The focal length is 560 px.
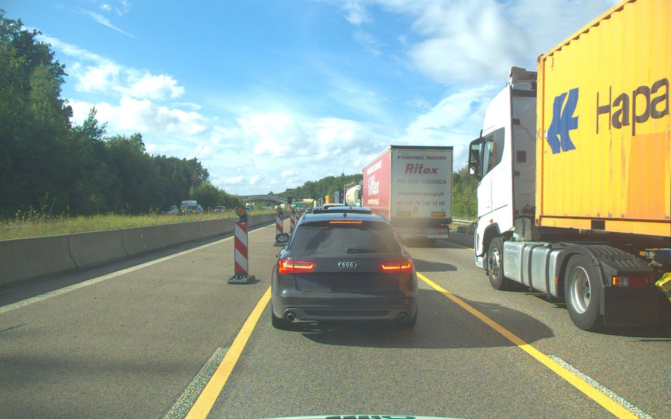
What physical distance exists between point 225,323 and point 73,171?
63204 millimetres

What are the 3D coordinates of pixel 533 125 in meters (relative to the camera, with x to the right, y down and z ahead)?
(3.53, -1.42, 10.34)

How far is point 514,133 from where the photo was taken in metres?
10.2

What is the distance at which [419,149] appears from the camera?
893 inches

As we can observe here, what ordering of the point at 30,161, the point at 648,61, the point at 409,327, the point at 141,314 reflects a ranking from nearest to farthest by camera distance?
1. the point at 648,61
2. the point at 409,327
3. the point at 141,314
4. the point at 30,161

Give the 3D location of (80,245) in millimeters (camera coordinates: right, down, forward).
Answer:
(-6444, 921, 13970)

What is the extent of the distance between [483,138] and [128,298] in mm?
7570

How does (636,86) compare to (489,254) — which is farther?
(489,254)

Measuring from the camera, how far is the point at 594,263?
7.13 m

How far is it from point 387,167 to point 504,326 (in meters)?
16.9

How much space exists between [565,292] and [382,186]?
59.2 ft

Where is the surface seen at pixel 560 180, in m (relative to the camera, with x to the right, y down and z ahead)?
(3.19, -0.36, 8.21)

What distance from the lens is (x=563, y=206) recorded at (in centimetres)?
819

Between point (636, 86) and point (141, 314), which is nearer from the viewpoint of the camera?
point (636, 86)

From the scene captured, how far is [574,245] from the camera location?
8970mm

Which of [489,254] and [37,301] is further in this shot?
[489,254]

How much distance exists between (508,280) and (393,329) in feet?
15.2

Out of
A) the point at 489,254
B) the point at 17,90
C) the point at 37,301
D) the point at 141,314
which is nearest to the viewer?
the point at 141,314

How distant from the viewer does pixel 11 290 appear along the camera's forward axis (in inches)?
408

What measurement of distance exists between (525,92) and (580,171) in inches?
121

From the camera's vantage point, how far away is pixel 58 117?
56.2 meters

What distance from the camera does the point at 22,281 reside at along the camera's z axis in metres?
10.9

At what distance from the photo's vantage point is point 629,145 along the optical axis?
21.2 ft
